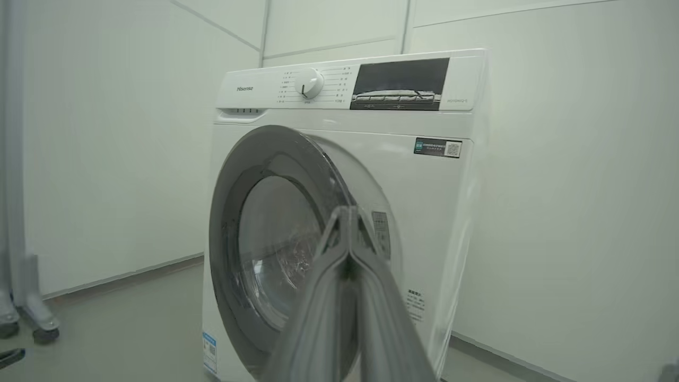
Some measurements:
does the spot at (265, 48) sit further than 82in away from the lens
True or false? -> False
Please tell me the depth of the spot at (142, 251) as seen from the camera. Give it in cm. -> Approximately 97.6cm
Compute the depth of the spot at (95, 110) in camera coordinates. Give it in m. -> Approximately 0.796m
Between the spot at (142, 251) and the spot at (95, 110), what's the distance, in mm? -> Approximately 520mm
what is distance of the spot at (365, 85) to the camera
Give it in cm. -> Approximately 38.8cm
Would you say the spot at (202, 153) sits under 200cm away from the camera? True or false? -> True
